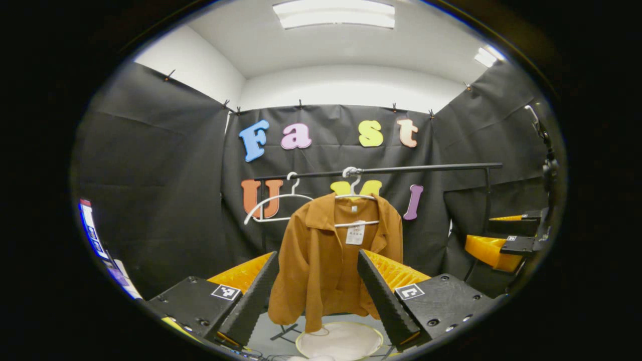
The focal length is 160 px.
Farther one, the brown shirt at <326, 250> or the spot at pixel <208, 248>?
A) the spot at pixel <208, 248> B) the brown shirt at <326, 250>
A) the spot at pixel <208, 248>
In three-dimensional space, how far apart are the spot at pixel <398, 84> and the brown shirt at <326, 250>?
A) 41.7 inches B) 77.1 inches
B) 77.1 inches
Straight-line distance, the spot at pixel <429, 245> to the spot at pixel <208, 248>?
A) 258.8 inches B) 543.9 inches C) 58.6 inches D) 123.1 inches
C) 58.6 inches
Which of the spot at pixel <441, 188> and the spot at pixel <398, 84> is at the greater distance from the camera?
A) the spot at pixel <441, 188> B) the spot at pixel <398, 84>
B) the spot at pixel <398, 84>
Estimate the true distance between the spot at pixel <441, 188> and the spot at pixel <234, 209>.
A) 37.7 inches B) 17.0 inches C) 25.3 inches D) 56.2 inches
D) 56.2 inches
